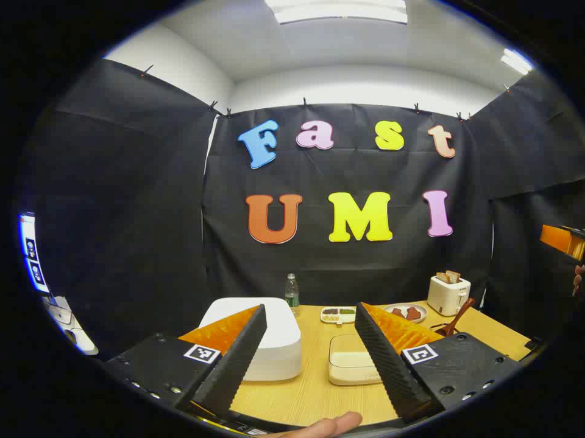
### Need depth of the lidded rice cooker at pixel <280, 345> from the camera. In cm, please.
approximately 28.8 cm

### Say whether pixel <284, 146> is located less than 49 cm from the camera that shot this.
no

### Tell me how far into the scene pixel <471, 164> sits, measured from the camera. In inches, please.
approximately 29.9 in

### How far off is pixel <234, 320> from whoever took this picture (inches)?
approximately 4.3 in

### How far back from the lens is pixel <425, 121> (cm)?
approximately 86.9 cm

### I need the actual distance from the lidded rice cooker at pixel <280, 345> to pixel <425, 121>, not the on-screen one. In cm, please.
approximately 142.3 cm

